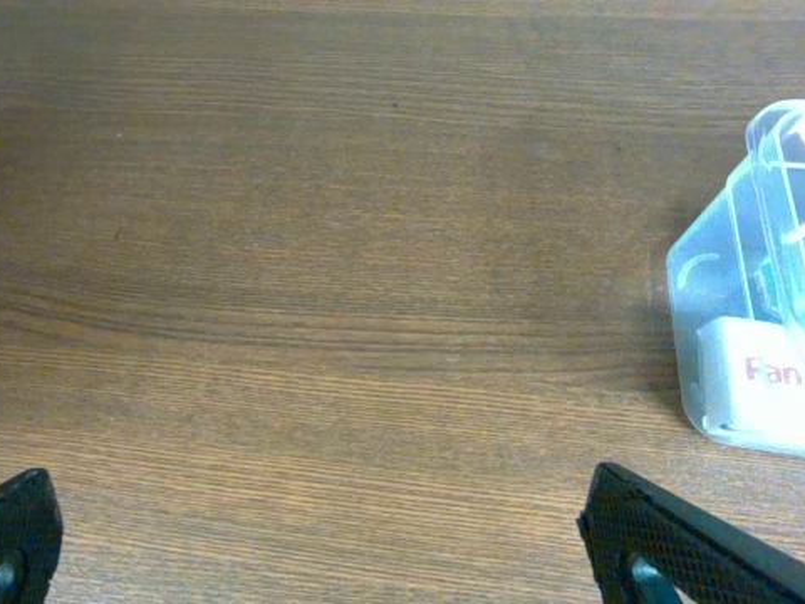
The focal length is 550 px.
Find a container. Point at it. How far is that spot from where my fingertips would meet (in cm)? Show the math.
Where the fingertips would meet: at (320, 497), depth ~ 9.5 cm
Container: at (748, 380), depth ~ 24.8 cm
Ahead = object depth - fingertip depth = 24.8 - 9.5 = 15.3 cm
Right of the fingertips ~ 19.5 cm
Down from the fingertips ~ 0.1 cm
Straight-line distance = sqrt(ahead**2 + right**2 + down**2) = sqrt(15.3**2 + 19.5**2 + 0.1**2) = 24.8 cm
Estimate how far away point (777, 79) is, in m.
0.36
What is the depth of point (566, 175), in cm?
34.2
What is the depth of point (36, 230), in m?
0.35
